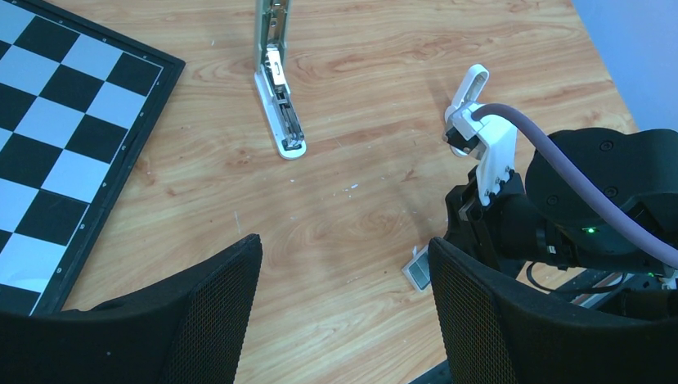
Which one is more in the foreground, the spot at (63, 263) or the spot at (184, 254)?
The spot at (63, 263).
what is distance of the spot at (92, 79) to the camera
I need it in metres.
0.313m.
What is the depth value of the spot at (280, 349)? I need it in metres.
0.323m.
